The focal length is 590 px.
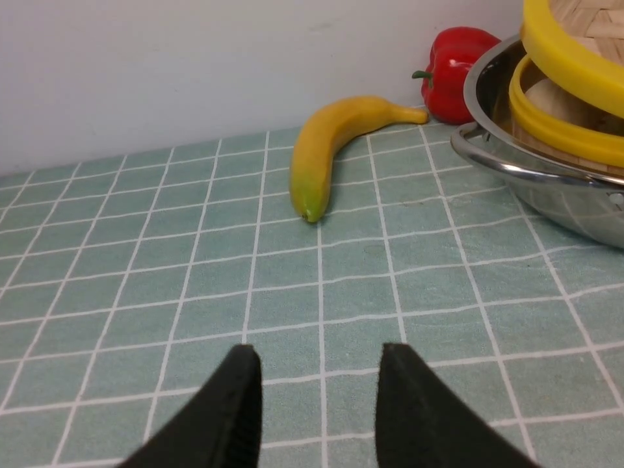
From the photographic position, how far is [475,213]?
407 mm

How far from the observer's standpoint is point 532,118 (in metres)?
0.363

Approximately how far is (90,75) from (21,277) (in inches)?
7.62

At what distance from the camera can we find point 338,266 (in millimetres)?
384

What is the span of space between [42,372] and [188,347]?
88 mm

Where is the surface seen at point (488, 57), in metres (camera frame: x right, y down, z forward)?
(0.126, -0.126, 0.423)

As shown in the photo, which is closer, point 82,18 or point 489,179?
point 489,179

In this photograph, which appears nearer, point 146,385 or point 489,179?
point 146,385

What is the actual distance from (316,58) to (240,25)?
0.072 m

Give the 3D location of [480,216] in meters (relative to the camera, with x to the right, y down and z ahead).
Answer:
(0.115, -0.012, 0.403)

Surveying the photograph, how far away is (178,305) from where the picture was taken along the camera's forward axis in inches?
14.79

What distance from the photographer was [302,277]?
37.9cm

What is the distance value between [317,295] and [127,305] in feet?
0.412

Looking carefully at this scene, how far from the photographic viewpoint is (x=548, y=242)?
373mm

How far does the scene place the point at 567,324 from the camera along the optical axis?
0.319 m

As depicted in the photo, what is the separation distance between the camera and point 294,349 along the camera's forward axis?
1.085ft

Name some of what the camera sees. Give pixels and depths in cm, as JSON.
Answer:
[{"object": "checked desk", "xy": [148, 273], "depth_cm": 40.7}, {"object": "banana", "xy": [323, 149], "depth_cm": 45.7}]

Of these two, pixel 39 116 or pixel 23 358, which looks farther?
pixel 39 116
